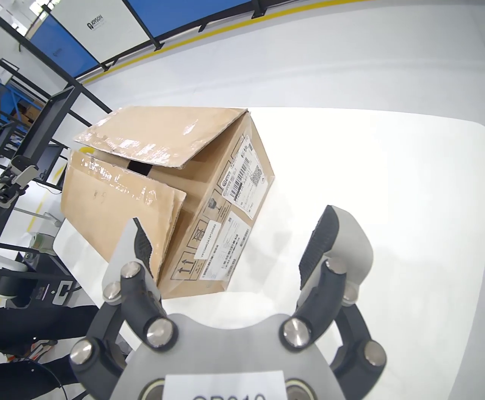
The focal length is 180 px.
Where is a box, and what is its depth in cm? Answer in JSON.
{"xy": [209, 154], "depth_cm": 22.0}
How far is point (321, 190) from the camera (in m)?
0.308
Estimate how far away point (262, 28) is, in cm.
162.9
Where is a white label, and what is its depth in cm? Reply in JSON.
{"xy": [233, 236], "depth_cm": 28.6}
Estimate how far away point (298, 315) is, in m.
0.062
